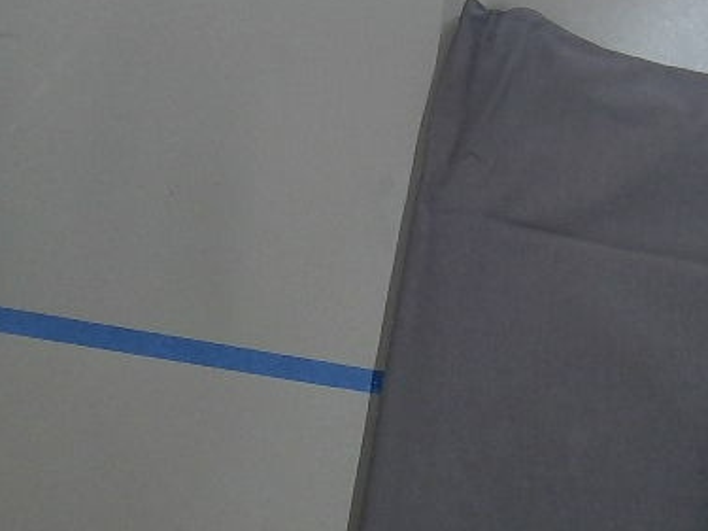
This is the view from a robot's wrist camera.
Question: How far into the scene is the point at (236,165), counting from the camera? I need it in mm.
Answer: 393 mm

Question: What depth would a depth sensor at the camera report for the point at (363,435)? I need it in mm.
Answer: 366 mm

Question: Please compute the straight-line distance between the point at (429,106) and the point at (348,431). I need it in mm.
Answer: 155 mm

